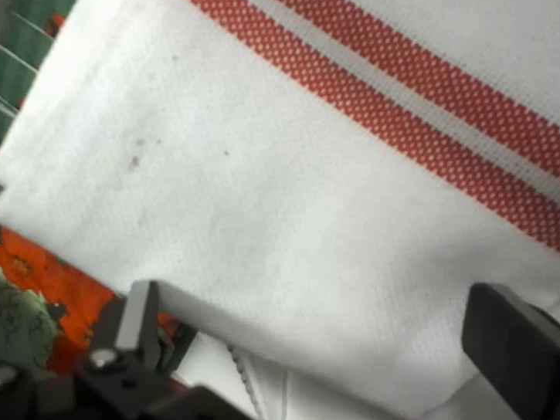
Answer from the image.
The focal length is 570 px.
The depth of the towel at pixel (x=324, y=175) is 157 mm.
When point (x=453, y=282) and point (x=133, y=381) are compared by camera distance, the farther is point (x=453, y=282).
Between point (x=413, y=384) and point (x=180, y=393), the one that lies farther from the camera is point (x=413, y=384).
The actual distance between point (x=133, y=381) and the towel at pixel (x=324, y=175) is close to 78 mm.
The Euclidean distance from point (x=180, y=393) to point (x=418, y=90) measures 98 mm.
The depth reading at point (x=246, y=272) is 162 mm.
